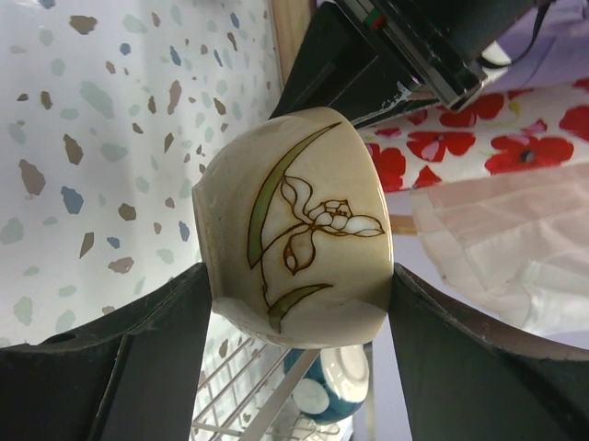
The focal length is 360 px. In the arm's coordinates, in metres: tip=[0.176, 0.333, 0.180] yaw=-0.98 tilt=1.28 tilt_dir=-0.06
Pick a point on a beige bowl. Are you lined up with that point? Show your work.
Beige bowl: at (293, 229)
Going straight down, the gripper lands at: (56, 253)
Offset right in the image ~ -0.022 m (as if seen from straight overhead; perspective puts the point's pixel right of the landing spot)
Offset up in the image ~ 0.017 m
Image right, in the arm's axes = (cos(yaw), sin(yaw)) = (cos(-0.98), sin(-0.98)) = (0.557, -0.830)
Image up, in the arm's axes = (-sin(yaw), cos(yaw)) = (0.830, 0.557)
Move = offset right * image right + offset up * image up = -0.022 * (0.557, -0.830) + 0.017 * (0.830, 0.557) = (0.002, 0.028) m
New position = tip + move = (0.176, 0.333) + (0.002, 0.028) = (0.178, 0.361) m
Length of the move = sqrt(0.002**2 + 0.028**2) = 0.028 m
Lined up (within 0.02 m)? 0.028 >= 0.02, so no
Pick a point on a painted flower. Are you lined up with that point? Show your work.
Painted flower: at (525, 152)
Going straight down, the gripper lands at: (56, 253)
Offset right in the image ~ 0.199 m
Offset up in the image ~ 0.075 m
Image right, in the arm's axes = (cos(yaw), sin(yaw)) = (cos(-0.98), sin(-0.98)) = (0.557, -0.830)
Image up, in the arm's axes = (-sin(yaw), cos(yaw)) = (0.830, 0.557)
Move = offset right * image right + offset up * image up = 0.199 * (0.557, -0.830) + 0.075 * (0.830, 0.557) = (0.173, -0.123) m
New position = tip + move = (0.176, 0.333) + (0.173, -0.123) = (0.349, 0.210) m
Length of the move = sqrt(0.173**2 + (-0.123)**2) = 0.212 m
Lined up (within 0.02 m)? 0.212 >= 0.02, so no
